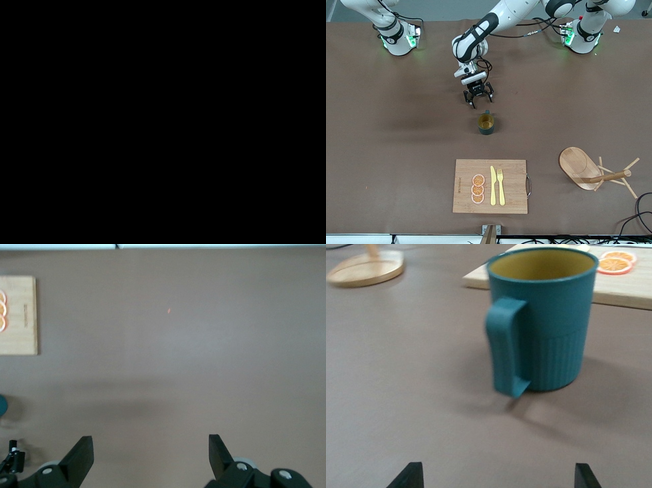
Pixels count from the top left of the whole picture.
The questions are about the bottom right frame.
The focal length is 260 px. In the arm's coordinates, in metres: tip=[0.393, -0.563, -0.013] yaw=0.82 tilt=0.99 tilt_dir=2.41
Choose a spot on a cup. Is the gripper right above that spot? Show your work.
Cup: at (543, 318)
Spot straight below the gripper: (498, 478)
Gap right in the picture ≈ 0.034 m
Gap up in the picture ≈ 0.073 m
Picture right, in the arm's axes = (cos(yaw), sin(yaw)) = (cos(0.82), sin(0.82)) = (0.682, 0.731)
Picture up, in the arm's axes = (-sin(yaw), cos(yaw)) = (-0.731, 0.682)
Move = gap right × picture right + gap up × picture up = 0.034 × (0.682, 0.731) + 0.073 × (-0.731, 0.682) = (-0.030, 0.075) m
Target = tip + move = (0.393, -0.563) + (-0.030, 0.075) = (0.363, -0.488) m
Length of the move = √((-0.030)² + 0.075²) = 0.081 m
Lined up (within 0.02 m)? 0.081 ≥ 0.02, so no
